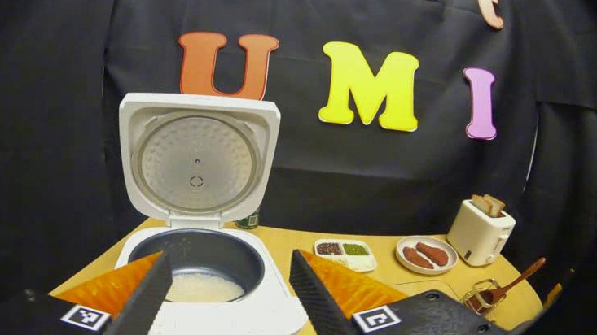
more distant of pixel (x=152, y=28) / the white rice cooker @ (x=211, y=326):
Pixel (x=152, y=28).
closer to camera (pixel (x=322, y=148) vs pixel (x=138, y=234)):
Pixel (x=138, y=234).
depth reading for pixel (x=189, y=213):
16.8 inches.
pixel (x=23, y=158) distance from lens:
15.5 inches.
pixel (x=286, y=33) depth estimate:
27.4 inches.
distance from camera to pixel (x=395, y=222):
34.6 inches.
Euclidean distance pixel (x=152, y=28) to pixel (x=138, y=234):
28.2 inches.
direct distance the white rice cooker @ (x=211, y=326)–pixel (x=395, y=222):
31.7 inches.
